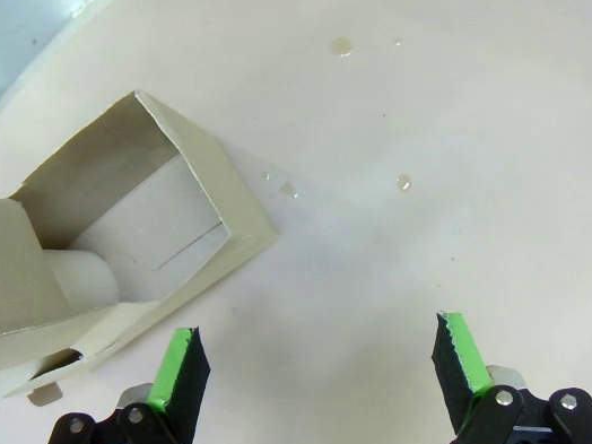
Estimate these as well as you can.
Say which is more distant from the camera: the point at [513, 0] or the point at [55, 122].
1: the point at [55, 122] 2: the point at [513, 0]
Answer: 1
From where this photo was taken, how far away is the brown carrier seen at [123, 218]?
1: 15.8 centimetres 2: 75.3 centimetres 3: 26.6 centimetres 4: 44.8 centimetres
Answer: 3
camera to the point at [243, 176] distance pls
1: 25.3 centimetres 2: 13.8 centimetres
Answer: 1
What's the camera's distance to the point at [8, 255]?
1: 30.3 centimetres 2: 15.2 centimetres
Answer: 2
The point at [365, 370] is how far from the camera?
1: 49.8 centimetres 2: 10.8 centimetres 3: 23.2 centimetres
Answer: 3
